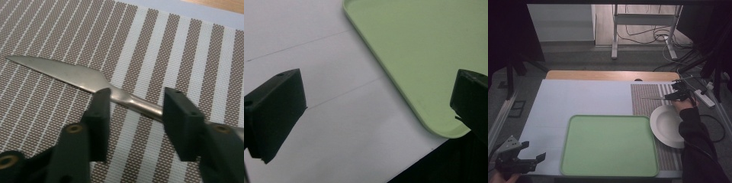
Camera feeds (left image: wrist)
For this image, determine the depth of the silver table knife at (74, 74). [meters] 0.15 m.
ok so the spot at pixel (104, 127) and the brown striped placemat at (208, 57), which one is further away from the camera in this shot The brown striped placemat at (208, 57).
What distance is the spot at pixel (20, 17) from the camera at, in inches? 7 in.
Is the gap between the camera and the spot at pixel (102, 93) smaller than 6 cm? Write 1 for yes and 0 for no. 0
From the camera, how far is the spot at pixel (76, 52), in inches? 6 in.
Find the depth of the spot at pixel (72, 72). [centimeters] 15 cm.
